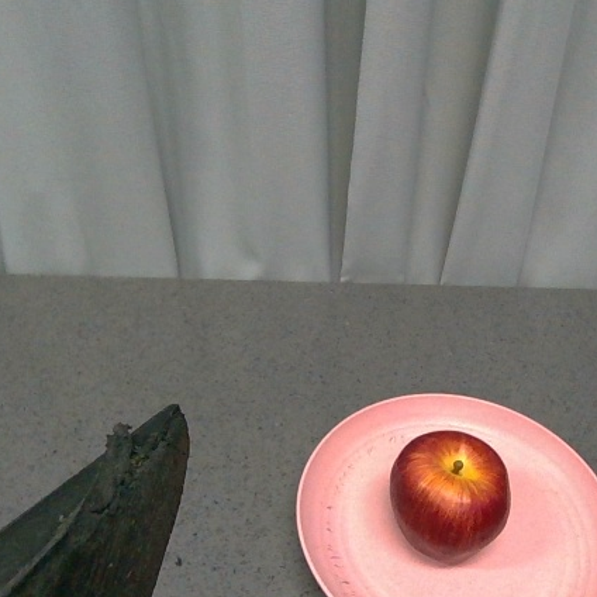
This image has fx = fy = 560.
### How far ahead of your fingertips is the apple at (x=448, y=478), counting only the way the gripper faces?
0.182 meters.

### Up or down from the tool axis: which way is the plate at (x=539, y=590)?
Down.

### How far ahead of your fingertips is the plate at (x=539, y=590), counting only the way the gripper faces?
0.151 meters.

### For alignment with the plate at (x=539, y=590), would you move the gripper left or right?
Right.

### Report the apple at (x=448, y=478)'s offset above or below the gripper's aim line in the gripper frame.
0.198 meters down.

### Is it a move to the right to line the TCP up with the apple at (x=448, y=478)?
Yes.

